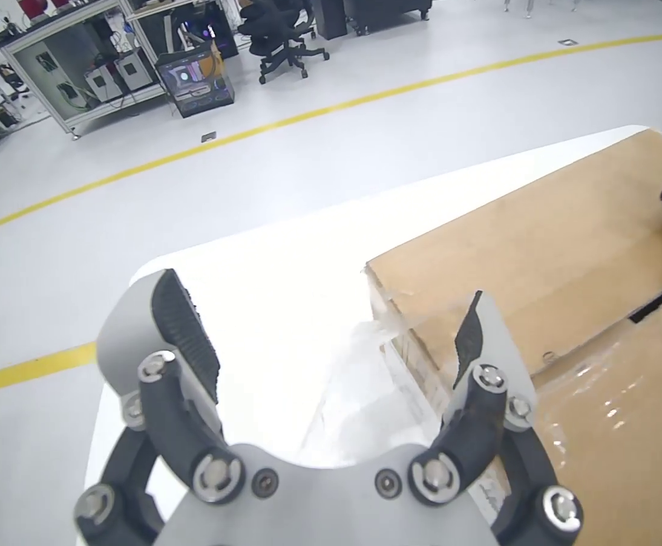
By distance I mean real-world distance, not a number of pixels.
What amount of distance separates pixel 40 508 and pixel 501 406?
144.8cm

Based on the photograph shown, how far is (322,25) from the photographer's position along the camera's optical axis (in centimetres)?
295.7

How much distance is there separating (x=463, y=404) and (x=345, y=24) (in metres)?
3.88

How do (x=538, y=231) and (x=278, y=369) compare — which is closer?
(x=538, y=231)

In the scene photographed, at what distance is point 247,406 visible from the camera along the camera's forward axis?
1.095 feet

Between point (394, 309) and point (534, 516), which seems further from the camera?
point (394, 309)

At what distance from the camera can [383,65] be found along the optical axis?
237.1 cm

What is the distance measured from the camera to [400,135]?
1723mm

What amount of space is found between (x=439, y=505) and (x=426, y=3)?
3.98 m

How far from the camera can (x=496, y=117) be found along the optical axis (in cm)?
168.3

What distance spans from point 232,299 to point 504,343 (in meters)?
0.39

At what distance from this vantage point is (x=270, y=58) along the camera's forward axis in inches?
102.29

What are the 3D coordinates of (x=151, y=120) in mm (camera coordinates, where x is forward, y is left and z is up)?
(2531, 1606, 1370)

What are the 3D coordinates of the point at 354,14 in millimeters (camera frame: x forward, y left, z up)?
(2825, -231, 2591)

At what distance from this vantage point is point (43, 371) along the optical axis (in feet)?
3.73

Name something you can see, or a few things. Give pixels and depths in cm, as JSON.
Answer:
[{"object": "box", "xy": [546, 247], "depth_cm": 20.0}]

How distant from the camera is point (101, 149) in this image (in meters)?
2.35

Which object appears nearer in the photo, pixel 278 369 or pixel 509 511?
pixel 509 511
